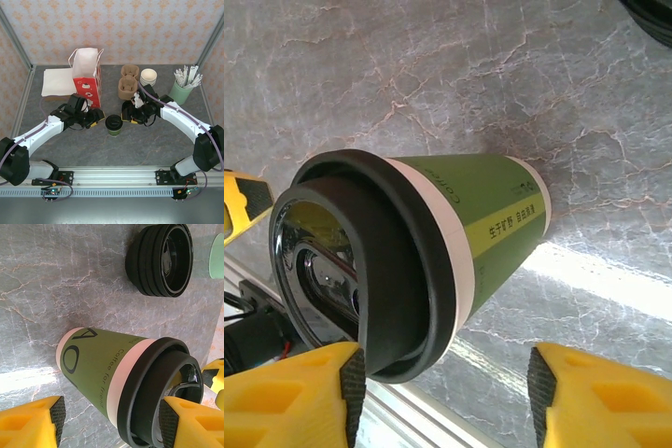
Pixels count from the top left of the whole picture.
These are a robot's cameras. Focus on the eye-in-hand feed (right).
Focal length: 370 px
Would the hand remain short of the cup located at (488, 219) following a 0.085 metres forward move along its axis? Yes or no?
No.
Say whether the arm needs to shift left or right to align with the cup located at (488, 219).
Right.
